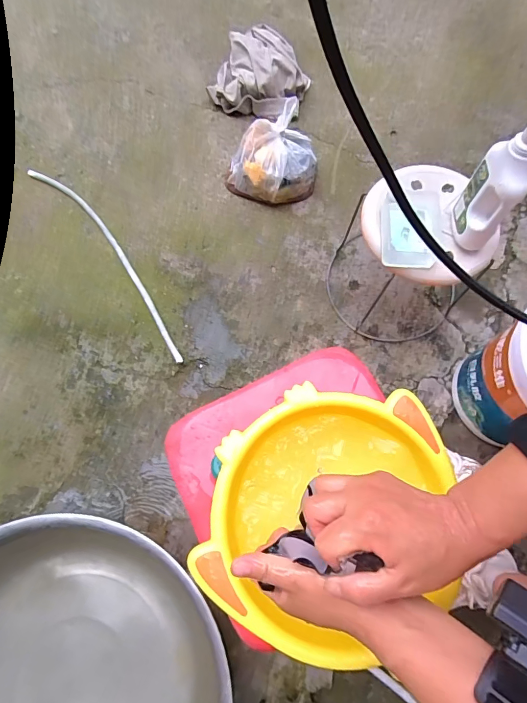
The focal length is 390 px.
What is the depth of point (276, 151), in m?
1.106
